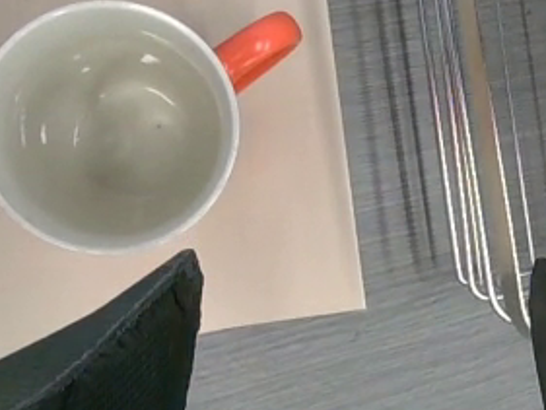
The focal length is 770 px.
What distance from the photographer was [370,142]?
0.377 meters

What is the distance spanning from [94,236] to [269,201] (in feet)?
0.350

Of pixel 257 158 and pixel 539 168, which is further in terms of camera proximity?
pixel 539 168

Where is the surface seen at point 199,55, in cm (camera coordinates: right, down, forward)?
(-2.4, -5.1, 26.5)

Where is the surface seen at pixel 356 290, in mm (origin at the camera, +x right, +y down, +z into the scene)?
(40, 40, 357)

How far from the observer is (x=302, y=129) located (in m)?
0.355

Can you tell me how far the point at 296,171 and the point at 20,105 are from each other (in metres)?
0.123

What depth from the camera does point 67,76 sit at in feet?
1.130

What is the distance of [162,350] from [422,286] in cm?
27.3

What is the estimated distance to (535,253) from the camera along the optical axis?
393mm

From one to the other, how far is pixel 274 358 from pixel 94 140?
13.0 cm

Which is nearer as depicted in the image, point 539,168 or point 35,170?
point 35,170

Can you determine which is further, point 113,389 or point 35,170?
point 35,170

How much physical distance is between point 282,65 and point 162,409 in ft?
0.812

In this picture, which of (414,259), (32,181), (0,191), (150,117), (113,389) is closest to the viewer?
(113,389)

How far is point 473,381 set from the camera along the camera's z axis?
15.25 inches

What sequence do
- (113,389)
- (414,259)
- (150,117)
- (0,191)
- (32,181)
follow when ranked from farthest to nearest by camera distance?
(414,259) → (150,117) → (32,181) → (0,191) → (113,389)

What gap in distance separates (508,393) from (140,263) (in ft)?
0.652

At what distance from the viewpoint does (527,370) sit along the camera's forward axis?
392 millimetres

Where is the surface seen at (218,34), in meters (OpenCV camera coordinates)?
(-0.024, -0.078, 0.352)

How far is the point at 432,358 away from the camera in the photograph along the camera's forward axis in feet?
1.258

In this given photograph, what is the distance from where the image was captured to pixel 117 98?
1.144 ft

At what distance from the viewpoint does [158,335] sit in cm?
12.3
